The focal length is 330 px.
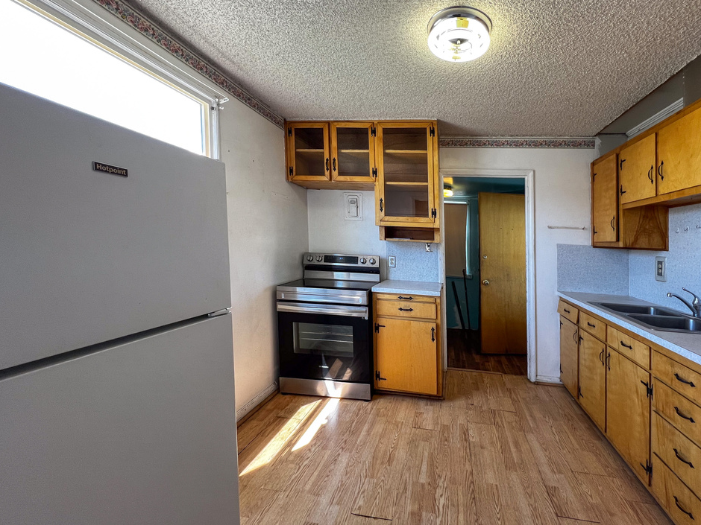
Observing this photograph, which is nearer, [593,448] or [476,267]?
[593,448]

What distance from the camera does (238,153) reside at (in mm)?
2277

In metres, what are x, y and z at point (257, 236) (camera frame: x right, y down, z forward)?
(-0.71, -0.20, 2.56)

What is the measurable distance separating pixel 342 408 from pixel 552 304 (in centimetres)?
215

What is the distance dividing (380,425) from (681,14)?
2.74 metres

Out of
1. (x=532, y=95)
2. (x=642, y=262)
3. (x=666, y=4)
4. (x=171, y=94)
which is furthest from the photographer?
(x=642, y=262)

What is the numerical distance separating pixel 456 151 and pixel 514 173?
583 mm

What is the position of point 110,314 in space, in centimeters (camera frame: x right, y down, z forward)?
(-41, 9, 58)

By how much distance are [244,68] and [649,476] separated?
10.1 ft

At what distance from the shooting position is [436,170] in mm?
2791

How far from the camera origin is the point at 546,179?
3.07m

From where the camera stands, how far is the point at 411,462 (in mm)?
2012

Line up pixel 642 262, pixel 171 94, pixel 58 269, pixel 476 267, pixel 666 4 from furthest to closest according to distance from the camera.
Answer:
pixel 476 267
pixel 642 262
pixel 171 94
pixel 666 4
pixel 58 269

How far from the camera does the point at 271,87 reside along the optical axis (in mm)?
2221

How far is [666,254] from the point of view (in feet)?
7.81

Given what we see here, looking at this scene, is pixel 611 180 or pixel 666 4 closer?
pixel 666 4

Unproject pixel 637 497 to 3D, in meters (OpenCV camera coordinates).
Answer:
(1.48, 1.21, 1.70)

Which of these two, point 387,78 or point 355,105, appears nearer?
point 387,78

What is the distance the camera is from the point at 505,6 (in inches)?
54.5

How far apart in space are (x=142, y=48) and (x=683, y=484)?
307 centimetres

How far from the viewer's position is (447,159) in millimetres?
3199

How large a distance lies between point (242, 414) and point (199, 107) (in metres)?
2.07

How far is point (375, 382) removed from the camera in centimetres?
284
